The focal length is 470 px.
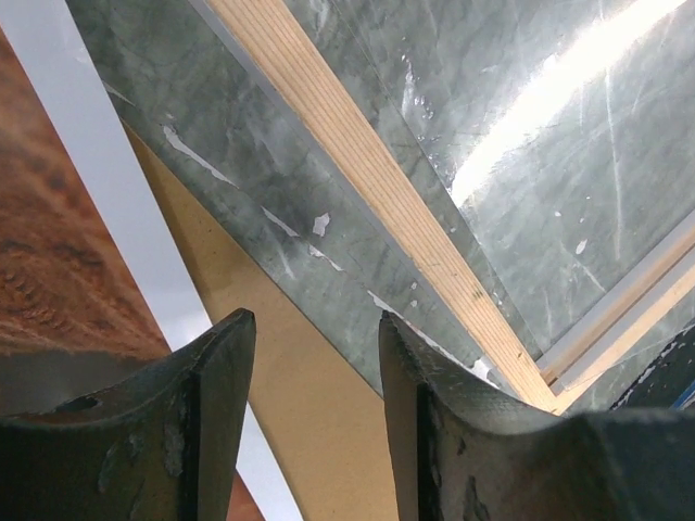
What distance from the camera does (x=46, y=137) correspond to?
122 millimetres

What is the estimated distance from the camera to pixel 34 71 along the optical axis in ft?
0.38

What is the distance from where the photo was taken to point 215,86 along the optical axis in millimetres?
141

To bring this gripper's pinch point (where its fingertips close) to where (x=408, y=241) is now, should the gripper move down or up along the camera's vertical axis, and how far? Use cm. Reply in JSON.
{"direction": "up", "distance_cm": 2.5}

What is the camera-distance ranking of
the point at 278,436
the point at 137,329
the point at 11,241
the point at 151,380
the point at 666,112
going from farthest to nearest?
the point at 666,112
the point at 278,436
the point at 137,329
the point at 11,241
the point at 151,380

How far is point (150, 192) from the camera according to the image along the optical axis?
0.14 meters

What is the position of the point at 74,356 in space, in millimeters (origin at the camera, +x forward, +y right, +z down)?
(150, -90, 32)

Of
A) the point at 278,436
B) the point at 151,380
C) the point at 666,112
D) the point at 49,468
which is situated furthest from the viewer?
the point at 666,112

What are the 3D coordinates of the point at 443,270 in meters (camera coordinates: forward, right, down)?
(0.179, 0.036, 0.004)

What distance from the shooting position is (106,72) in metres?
0.13

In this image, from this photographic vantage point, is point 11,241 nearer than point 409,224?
Yes

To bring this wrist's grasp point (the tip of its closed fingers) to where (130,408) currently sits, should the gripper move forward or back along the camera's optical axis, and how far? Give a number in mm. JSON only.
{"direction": "back", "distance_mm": 77}

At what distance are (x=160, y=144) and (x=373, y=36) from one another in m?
0.08

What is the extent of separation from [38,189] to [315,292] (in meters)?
0.10

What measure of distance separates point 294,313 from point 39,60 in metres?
0.11

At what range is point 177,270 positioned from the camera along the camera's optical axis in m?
0.15

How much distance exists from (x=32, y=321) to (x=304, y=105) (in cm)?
10.6

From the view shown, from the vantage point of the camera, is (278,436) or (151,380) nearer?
(151,380)

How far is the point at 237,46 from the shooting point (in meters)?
0.14

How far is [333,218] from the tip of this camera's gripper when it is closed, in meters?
0.04

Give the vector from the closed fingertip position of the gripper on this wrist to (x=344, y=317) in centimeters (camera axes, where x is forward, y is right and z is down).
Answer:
(4.6, 0.9, 0.5)

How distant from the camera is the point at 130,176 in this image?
5.23 inches

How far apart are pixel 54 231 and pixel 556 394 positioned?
0.24 metres

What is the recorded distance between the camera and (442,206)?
193 millimetres

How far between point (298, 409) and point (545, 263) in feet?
0.45

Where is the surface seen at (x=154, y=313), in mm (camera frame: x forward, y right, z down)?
(152, -64, 17)

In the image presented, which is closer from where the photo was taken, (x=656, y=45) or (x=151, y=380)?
(x=151, y=380)
